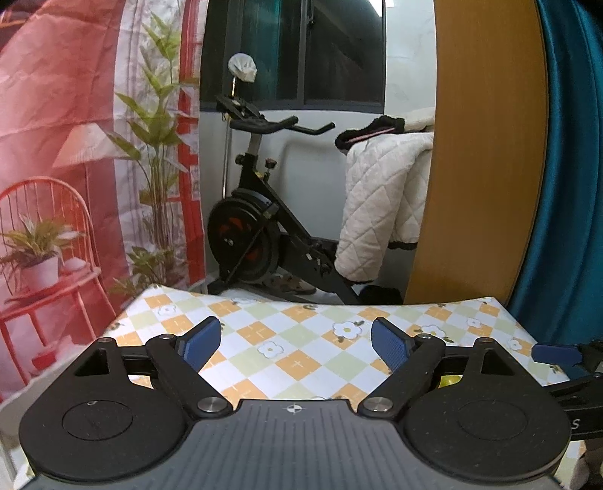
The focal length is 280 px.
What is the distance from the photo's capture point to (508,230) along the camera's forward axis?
22.25 inches

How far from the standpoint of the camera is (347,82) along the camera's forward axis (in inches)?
49.83

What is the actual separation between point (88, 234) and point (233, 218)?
0.747 meters

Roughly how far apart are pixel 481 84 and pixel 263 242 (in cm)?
110.3

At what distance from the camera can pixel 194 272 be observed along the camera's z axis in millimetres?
1176

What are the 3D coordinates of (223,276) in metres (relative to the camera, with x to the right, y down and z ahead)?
(-0.400, 0.115, 1.538)

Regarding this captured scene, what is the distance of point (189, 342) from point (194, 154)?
108.3 centimetres

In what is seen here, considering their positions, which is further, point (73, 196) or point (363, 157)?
point (363, 157)

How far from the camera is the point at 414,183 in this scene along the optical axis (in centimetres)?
82.4

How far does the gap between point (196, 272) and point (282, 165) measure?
2.390 ft

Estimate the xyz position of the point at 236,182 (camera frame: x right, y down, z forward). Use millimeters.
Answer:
(-347, -430, 1602)

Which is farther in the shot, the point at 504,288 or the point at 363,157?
the point at 363,157

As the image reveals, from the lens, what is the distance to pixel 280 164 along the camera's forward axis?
4.858 ft

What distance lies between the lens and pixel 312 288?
155.3cm

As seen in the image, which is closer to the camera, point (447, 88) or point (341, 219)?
point (447, 88)

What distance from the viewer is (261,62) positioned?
4.800 feet

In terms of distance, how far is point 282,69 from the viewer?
142.9cm

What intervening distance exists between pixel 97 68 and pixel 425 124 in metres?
1.091

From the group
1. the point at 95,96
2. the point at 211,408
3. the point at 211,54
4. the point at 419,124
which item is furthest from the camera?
the point at 211,54

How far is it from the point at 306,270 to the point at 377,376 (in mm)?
886

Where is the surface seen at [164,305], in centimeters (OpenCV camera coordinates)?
(-28.2, 10.9, 56.0)

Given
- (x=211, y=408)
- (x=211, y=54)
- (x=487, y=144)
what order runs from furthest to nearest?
(x=211, y=54) → (x=487, y=144) → (x=211, y=408)

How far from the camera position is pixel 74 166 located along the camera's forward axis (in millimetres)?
613
